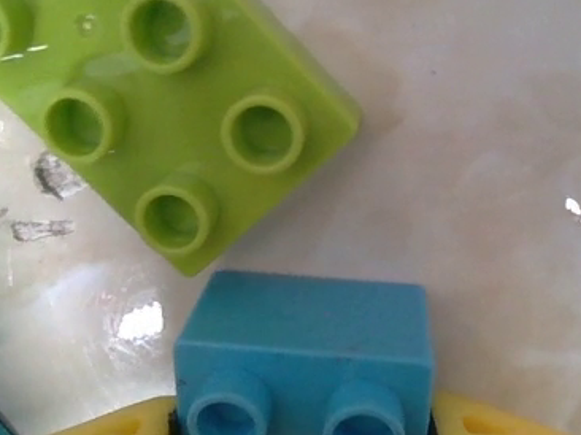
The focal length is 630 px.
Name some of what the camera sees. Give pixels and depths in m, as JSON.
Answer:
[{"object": "small blue brick", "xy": [302, 345], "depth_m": 0.077}, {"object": "long lime brick", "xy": [94, 26], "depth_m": 0.072}]

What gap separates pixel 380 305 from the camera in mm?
85

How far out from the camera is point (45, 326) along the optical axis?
0.335ft

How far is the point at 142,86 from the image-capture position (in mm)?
74

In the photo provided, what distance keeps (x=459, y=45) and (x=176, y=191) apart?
39 millimetres

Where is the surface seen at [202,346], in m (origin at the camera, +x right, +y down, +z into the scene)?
(-0.011, 0.016, 0.078)

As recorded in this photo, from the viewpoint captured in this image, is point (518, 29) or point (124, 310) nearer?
point (518, 29)

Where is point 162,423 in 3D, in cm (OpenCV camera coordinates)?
(-1.6, 2.6, 8.1)

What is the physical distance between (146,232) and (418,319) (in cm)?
3.7

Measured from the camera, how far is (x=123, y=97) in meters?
0.075

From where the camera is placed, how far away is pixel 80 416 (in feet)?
0.354

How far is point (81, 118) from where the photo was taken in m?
0.078

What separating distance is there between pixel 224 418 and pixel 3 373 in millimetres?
48

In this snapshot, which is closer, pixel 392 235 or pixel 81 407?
pixel 392 235

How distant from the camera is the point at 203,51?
0.230 ft

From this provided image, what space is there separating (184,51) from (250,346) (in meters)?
0.036

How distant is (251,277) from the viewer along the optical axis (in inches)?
3.58
